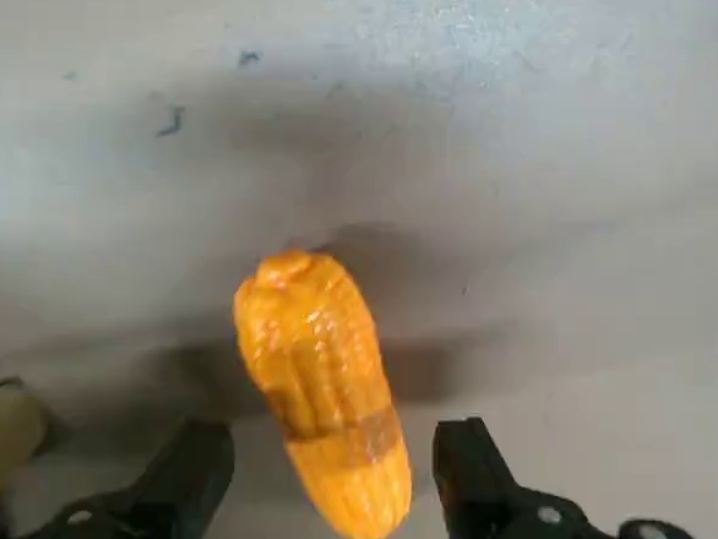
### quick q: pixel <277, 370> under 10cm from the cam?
no

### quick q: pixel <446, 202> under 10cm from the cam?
no

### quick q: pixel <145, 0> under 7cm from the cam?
no

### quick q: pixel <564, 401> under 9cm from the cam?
no

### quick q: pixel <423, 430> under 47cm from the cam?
yes

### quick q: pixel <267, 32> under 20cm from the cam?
yes

